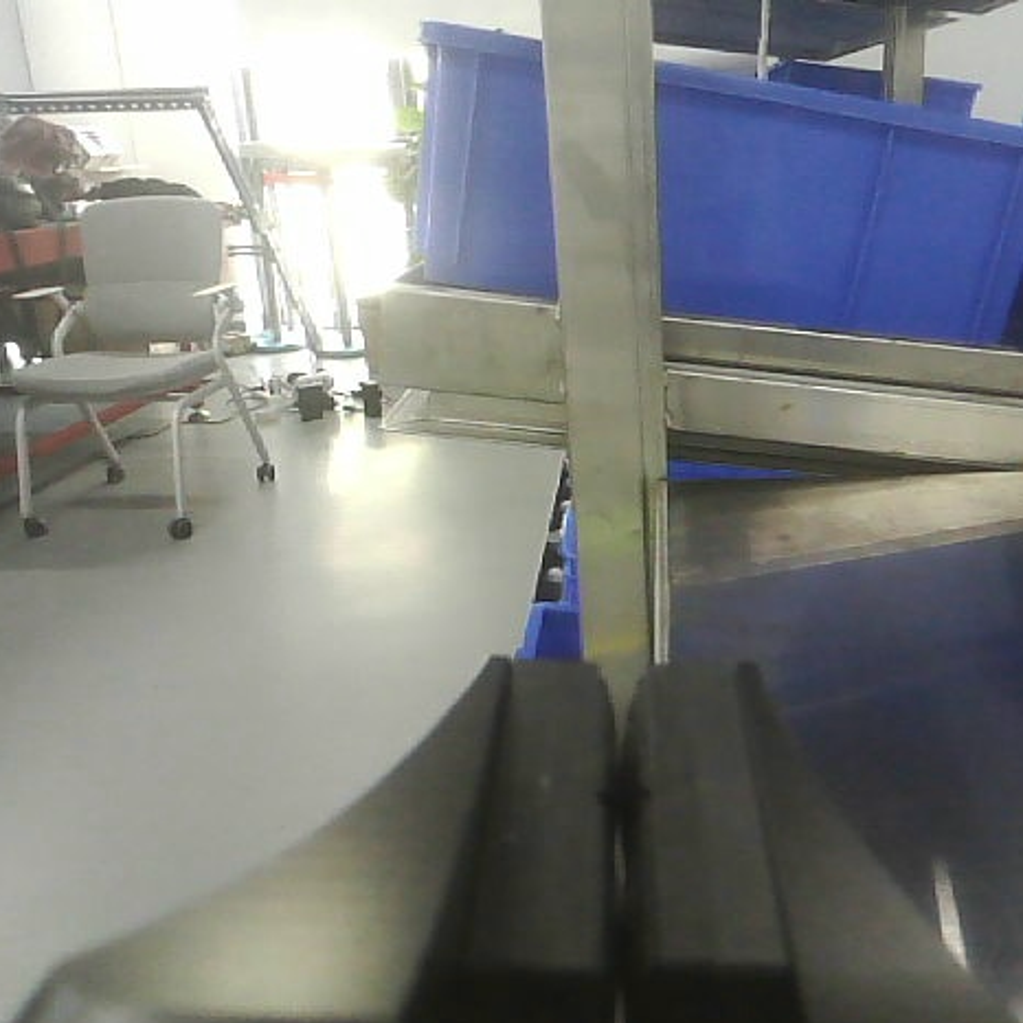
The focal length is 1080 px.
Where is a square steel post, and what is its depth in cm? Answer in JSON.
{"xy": [613, 332], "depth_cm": 67.2}
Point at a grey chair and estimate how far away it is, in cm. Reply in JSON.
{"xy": [130, 310], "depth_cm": 297.9}
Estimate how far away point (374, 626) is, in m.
2.143
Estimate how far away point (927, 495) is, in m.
0.678
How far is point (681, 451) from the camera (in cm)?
71.7
